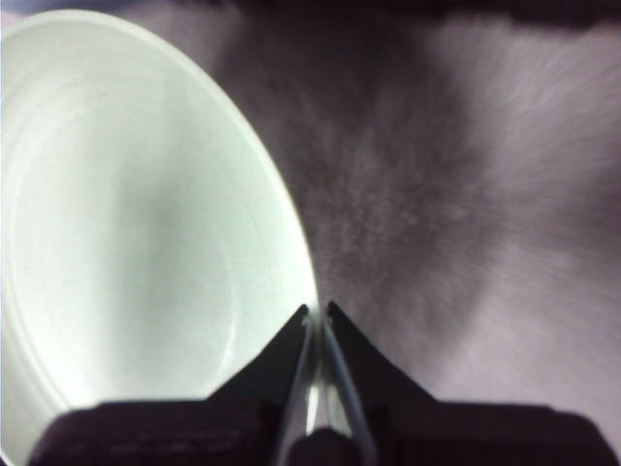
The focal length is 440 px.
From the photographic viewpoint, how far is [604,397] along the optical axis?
14.4 cm

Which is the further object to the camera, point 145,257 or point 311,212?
point 311,212

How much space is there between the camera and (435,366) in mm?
178

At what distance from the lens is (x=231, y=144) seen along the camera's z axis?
15.6 cm

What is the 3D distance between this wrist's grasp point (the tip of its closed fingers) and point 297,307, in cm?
1.7

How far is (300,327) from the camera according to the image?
112 mm

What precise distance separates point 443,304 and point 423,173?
5.3 centimetres

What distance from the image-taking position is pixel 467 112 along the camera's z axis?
0.16 m

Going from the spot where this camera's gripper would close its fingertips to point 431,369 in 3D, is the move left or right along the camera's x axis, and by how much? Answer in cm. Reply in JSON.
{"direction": "right", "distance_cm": 4.6}

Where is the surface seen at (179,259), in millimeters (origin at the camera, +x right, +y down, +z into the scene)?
(-57, 11, 178)

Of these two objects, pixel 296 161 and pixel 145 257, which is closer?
pixel 145 257

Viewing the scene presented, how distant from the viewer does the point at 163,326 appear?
0.18 meters

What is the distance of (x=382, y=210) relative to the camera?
188 mm

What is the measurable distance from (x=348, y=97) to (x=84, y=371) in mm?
173

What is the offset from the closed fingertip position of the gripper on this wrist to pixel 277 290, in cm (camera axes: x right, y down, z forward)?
(-1.5, -0.5, 2.3)

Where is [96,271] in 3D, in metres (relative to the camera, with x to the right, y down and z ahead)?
(-0.098, 0.018, 0.195)

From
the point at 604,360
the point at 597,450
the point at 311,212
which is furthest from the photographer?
the point at 311,212

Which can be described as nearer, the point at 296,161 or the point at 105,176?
the point at 105,176

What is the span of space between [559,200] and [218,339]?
13.4 cm

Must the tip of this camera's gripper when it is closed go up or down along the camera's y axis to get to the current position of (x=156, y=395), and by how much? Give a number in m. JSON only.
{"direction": "down", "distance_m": 0.043}

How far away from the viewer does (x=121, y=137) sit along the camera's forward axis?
17.3cm

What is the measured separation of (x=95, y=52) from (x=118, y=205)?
0.06 metres

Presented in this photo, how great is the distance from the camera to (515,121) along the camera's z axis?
0.15m

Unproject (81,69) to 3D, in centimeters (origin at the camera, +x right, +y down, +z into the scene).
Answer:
(-8.7, -6.0, 16.2)

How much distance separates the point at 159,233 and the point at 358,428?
0.13 meters

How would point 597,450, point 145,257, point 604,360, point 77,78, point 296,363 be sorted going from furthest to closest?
point 145,257
point 77,78
point 604,360
point 296,363
point 597,450

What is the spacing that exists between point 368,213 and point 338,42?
3.05 inches
